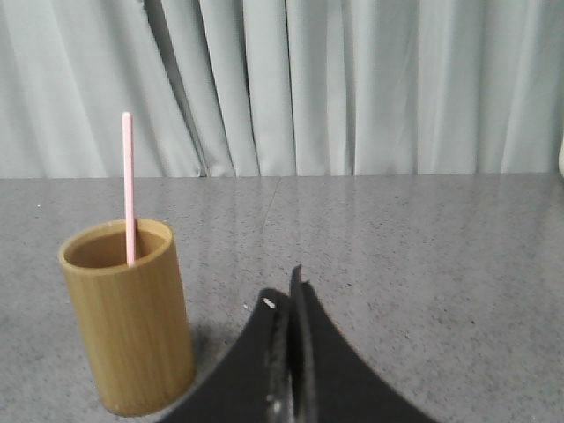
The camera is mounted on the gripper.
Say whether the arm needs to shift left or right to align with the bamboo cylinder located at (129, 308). Left
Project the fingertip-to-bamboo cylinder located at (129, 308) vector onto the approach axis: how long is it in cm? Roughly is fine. Approximately 16 cm
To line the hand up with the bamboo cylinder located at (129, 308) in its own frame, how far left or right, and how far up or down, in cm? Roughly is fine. 11 cm left and 11 cm down
